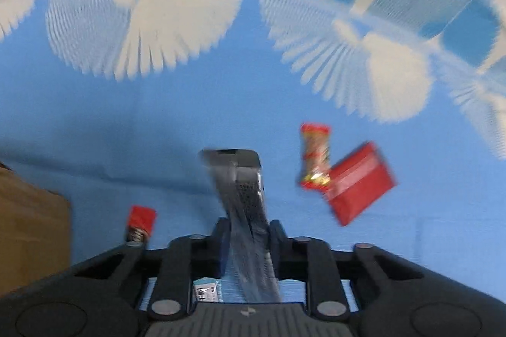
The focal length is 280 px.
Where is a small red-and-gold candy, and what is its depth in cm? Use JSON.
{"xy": [315, 156], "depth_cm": 25.6}
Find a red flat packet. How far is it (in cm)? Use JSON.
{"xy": [358, 188], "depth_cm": 25.8}
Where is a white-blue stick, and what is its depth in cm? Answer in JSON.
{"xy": [205, 290], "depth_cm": 20.7}
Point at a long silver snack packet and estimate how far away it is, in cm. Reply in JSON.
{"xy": [245, 203], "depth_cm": 13.8}
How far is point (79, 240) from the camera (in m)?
0.201
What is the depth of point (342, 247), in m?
0.243
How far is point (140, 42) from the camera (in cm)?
26.8
